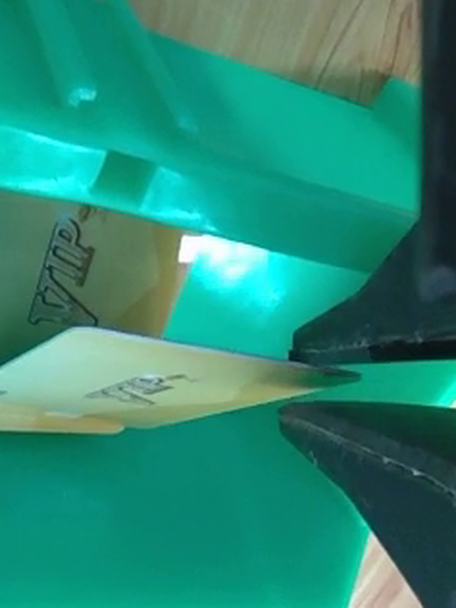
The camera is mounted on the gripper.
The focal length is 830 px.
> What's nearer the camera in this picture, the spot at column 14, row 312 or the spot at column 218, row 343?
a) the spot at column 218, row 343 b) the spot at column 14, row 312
b
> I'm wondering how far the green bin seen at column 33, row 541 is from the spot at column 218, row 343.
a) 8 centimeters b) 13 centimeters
a
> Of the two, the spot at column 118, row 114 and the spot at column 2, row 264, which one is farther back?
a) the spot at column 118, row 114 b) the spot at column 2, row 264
b
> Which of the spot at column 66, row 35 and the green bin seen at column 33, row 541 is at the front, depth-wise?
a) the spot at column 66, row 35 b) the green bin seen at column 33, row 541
a
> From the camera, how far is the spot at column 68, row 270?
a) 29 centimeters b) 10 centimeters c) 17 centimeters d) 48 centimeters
c
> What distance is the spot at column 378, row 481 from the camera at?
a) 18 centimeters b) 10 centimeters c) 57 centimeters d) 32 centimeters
b
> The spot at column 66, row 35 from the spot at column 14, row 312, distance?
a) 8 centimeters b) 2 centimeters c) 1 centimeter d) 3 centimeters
a
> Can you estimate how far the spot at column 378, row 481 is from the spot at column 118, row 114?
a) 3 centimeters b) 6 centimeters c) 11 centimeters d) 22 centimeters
b
